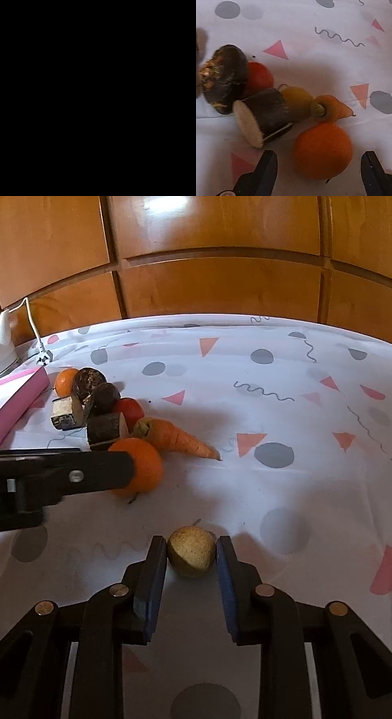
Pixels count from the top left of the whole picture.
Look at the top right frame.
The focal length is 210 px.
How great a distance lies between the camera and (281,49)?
8.46 inches

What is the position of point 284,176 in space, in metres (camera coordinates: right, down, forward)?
(-0.007, 0.053, 0.137)

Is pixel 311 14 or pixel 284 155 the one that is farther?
pixel 311 14

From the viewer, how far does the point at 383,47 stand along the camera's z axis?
272 millimetres

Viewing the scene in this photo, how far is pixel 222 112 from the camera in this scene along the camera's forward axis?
14.9 centimetres

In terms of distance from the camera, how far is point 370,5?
0.31 m

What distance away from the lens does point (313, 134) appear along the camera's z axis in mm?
129

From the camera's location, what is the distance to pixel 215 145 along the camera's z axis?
0.448ft

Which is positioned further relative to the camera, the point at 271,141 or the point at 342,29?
the point at 342,29

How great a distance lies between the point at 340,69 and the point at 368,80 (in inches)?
1.30

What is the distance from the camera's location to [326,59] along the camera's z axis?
22.4cm

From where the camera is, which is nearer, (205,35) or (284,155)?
(284,155)

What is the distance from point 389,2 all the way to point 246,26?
0.25 meters

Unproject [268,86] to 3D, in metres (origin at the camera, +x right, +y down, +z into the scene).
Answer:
(-0.019, -0.009, 0.163)

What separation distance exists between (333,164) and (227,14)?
19.5 centimetres

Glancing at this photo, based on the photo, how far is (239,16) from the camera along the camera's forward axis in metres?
0.23

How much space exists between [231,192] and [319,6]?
0.27 metres
